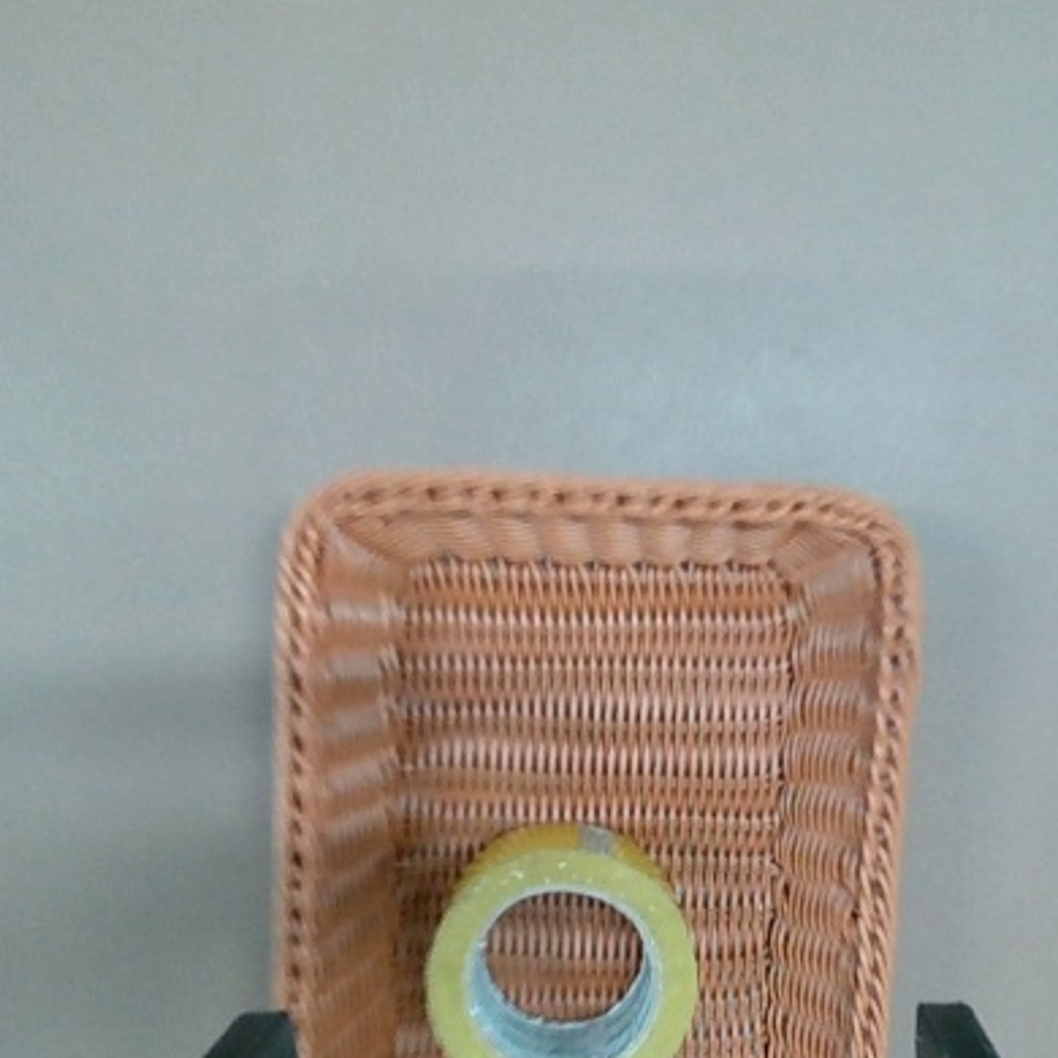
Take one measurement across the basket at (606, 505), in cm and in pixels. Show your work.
Real size ≈ 24.3 cm
Opposite edges: (278, 880), (896, 880)
Apparent size = 896 - 278 = 618 px
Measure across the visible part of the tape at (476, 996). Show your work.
Real size ≈ 10.8 cm
Opposite edges: (427, 969), (695, 969)
Apparent size = 695 - 427 = 268 px
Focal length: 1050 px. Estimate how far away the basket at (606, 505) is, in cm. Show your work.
Depth = focal length · real size / apparent size = 1050 · 24.3 / 618 = 41.3 cm
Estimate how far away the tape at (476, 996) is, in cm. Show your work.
Depth = focal length · real size / apparent size = 1050 · 10.8 / 268 = 42.3 cm
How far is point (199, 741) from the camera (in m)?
0.451
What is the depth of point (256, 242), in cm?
43.1
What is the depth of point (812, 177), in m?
0.447
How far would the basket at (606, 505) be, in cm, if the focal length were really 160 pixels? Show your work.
Depth = focal length · real size / apparent size = 160 · 24.3 / 618 = 6.3 cm
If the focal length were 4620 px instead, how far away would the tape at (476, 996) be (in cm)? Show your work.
Depth = focal length · real size / apparent size = 4620 · 10.8 / 268 = 186.2 cm
